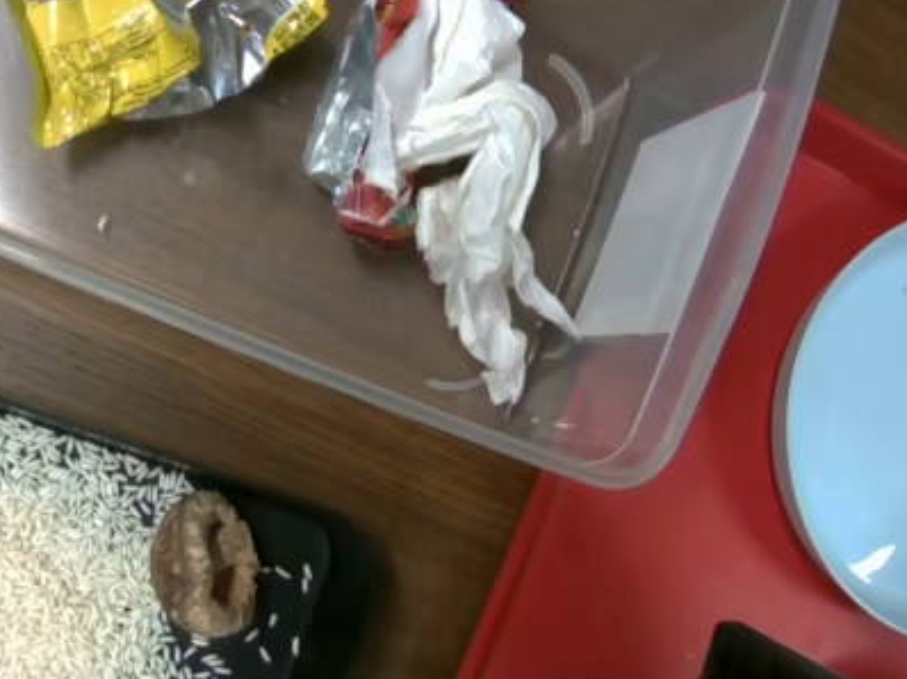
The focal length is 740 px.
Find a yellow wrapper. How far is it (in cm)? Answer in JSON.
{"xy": [112, 51], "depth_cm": 25.1}
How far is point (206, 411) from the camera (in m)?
0.282
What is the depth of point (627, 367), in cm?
23.1
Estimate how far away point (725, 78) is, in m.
0.240
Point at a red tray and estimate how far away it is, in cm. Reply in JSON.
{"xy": [639, 563], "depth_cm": 30.7}
